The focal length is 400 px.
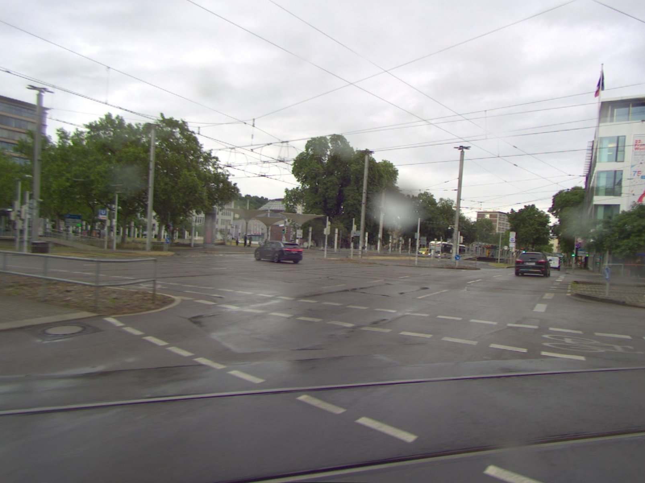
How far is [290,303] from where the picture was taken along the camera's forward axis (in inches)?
359

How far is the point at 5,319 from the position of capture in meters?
6.18

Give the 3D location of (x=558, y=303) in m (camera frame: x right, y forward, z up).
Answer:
(6.18, 10.36, -1.56)

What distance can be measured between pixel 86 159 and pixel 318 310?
49.3m

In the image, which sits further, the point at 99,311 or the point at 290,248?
the point at 290,248

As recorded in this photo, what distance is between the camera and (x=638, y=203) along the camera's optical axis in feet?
102

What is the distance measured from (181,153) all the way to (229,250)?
12.0 m

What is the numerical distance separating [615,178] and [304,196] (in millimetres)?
51261

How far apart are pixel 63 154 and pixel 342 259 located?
3674 centimetres

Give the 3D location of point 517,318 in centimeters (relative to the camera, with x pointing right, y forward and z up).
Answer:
(395, 801, -151)

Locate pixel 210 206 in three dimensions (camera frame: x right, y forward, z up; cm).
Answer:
(-1301, 4594, 385)

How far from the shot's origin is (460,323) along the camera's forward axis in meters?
7.68

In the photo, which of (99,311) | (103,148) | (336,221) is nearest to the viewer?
(99,311)

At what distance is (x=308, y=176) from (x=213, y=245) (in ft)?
105

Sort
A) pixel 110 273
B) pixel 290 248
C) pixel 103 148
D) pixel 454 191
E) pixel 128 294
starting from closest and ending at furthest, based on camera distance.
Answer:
pixel 128 294, pixel 110 273, pixel 290 248, pixel 454 191, pixel 103 148

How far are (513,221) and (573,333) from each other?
63798 millimetres

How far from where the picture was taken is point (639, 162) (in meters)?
36.3

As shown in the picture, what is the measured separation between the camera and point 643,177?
3614 centimetres

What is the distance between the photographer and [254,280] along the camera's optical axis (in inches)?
552

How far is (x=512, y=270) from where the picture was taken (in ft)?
78.6

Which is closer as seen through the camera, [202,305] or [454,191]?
[202,305]

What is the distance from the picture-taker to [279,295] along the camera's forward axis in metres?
10.4
